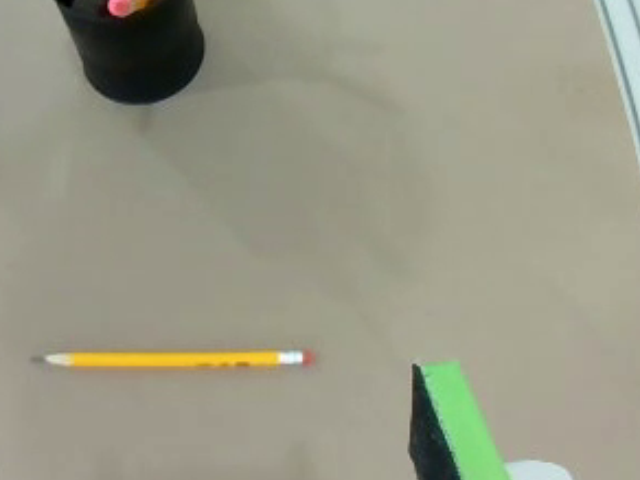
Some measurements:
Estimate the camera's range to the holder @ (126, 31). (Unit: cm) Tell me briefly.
The depth is 41.6 cm.
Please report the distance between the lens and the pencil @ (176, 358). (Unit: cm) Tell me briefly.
I'd say 44.1 cm.
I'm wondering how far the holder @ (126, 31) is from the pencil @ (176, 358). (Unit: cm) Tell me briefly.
About 18.5 cm, straight-line.
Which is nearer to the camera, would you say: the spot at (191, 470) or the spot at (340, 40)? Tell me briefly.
The spot at (191, 470), I think.
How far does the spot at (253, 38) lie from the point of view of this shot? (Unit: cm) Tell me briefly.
Estimated at 51.0 cm.
